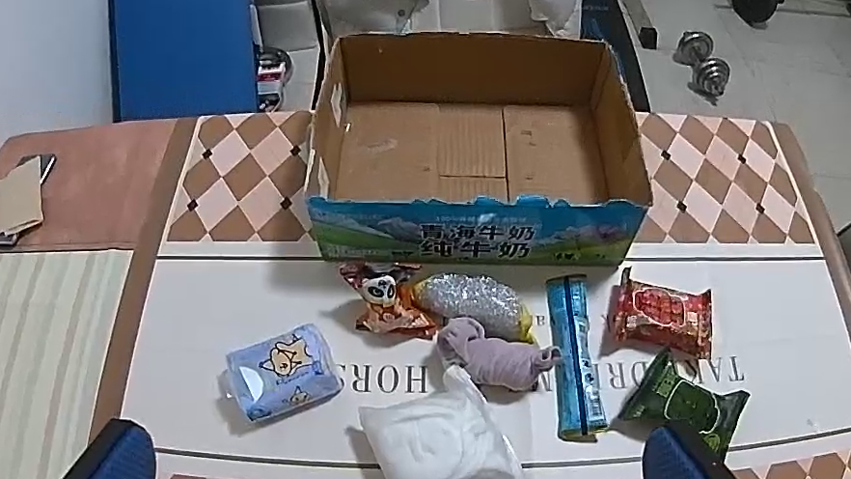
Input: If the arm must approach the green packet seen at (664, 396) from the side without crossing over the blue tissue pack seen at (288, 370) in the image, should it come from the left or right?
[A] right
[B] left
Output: [A]
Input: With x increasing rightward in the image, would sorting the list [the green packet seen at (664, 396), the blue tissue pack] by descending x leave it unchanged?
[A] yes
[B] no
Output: [A]
